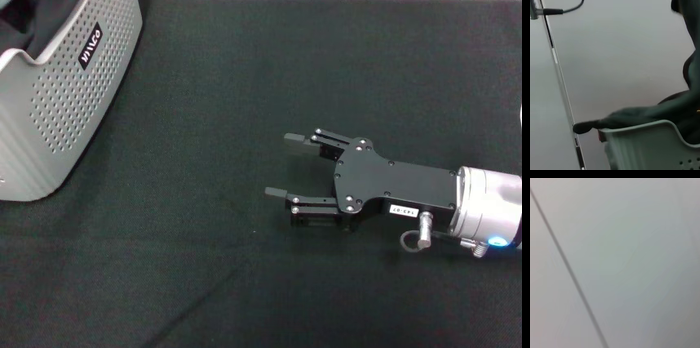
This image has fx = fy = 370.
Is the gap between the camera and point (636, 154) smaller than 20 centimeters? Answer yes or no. no
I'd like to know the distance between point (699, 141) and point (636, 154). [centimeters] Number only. 7
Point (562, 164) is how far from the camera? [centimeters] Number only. 70
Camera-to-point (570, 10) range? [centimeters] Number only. 72
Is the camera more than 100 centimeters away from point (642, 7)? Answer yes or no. no
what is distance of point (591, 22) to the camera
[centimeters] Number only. 73
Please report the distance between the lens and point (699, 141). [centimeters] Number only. 42
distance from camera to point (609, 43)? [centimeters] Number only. 73
